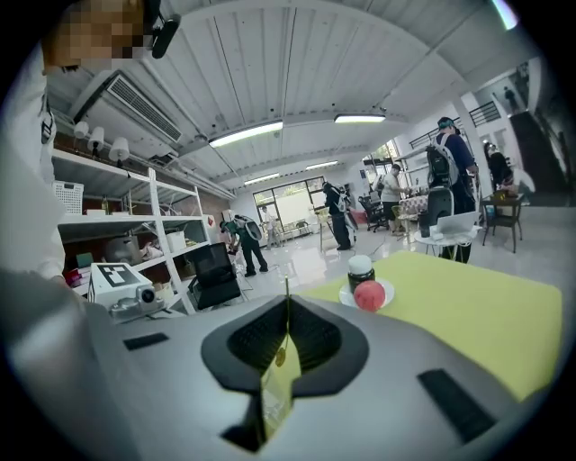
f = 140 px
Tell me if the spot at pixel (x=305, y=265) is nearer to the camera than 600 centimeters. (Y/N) Y.
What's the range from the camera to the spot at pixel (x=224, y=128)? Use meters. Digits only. 1.804
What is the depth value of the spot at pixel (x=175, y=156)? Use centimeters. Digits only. 168.1
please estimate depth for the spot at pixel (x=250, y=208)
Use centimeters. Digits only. 413.5
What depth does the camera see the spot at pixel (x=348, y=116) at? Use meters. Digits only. 1.734
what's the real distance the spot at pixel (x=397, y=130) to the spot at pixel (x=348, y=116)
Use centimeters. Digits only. 231.4
